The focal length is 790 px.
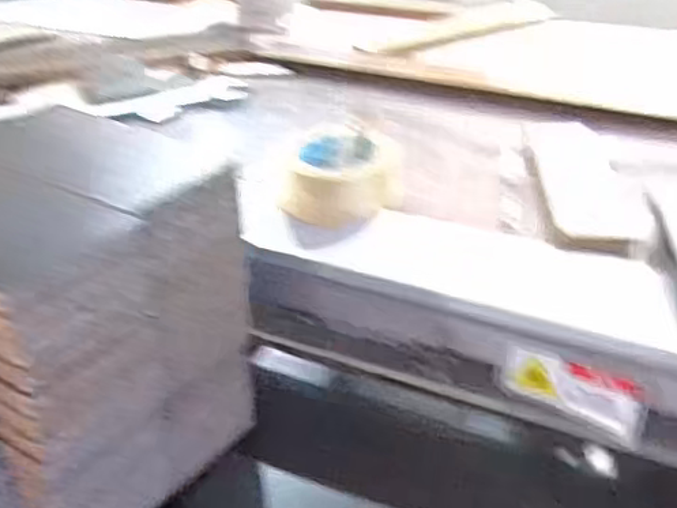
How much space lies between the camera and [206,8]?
1698mm

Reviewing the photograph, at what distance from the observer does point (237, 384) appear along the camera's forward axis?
23.89 inches

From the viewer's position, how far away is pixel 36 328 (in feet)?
1.372

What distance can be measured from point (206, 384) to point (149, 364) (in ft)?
0.290

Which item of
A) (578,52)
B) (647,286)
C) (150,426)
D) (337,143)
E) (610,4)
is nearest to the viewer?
(150,426)

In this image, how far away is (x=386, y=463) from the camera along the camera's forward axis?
671 millimetres

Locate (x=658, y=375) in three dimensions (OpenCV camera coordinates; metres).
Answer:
(0.212, 0.080, 0.512)

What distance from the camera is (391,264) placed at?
62.8 cm

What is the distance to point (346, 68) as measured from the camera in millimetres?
1078

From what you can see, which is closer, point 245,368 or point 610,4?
point 245,368

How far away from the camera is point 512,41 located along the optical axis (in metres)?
1.114

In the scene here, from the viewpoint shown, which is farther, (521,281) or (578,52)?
(578,52)

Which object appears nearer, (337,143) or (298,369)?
(298,369)

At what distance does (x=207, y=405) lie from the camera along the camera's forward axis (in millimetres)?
574

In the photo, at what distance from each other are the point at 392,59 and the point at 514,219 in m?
0.470

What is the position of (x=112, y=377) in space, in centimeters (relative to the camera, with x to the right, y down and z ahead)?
(-12.8, 7.1, 45.5)

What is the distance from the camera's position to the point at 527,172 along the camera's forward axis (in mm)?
741

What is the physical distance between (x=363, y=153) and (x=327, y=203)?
7.5 cm

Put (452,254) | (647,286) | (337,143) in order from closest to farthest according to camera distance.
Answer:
(647,286) < (452,254) < (337,143)

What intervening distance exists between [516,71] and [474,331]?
2.011 feet

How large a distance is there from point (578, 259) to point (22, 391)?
40.4 cm

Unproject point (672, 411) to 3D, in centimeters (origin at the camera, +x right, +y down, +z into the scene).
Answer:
(22.3, 10.6, 51.7)

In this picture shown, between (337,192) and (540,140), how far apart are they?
224 millimetres
